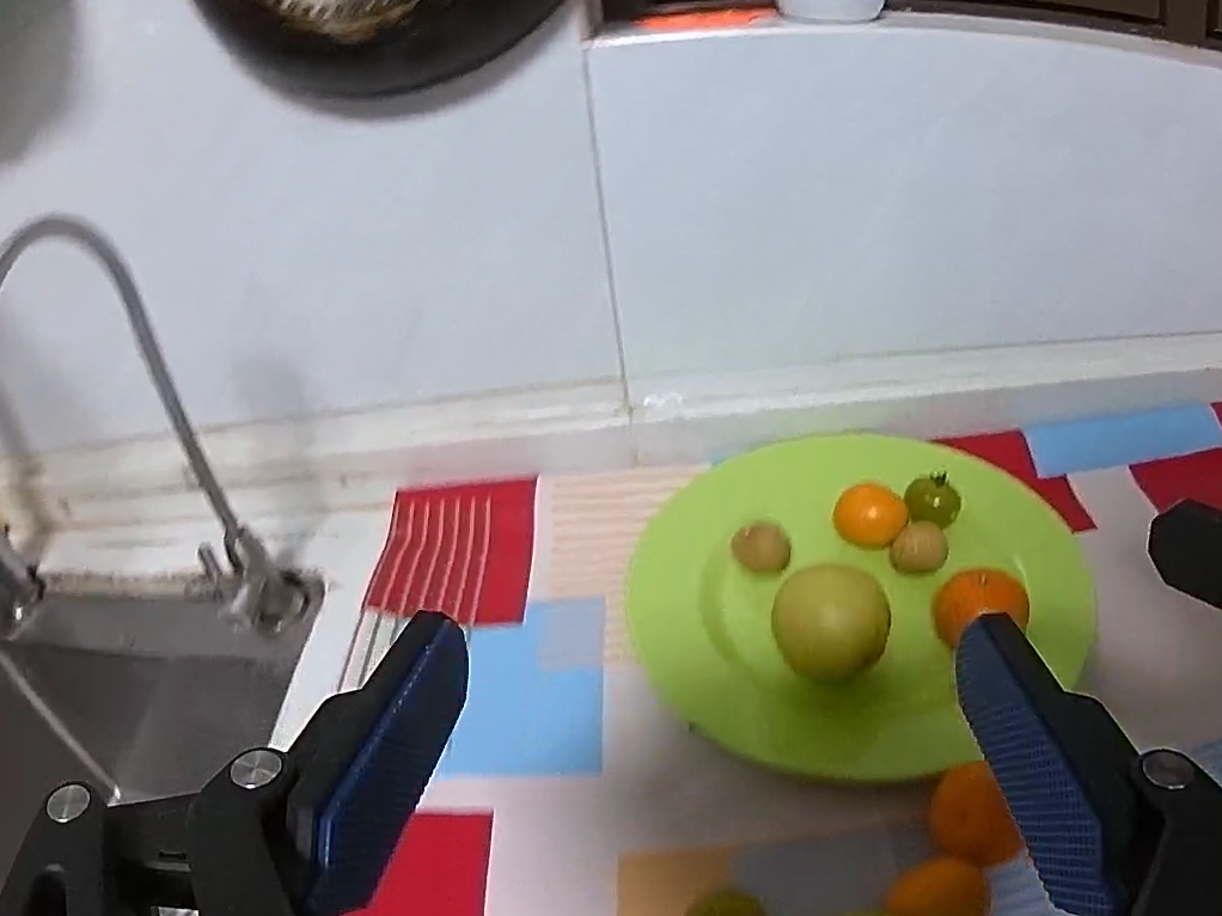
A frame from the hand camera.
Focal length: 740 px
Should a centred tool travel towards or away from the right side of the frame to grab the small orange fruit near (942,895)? towards
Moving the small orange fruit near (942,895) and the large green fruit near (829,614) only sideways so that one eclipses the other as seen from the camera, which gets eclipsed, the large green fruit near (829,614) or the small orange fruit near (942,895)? the large green fruit
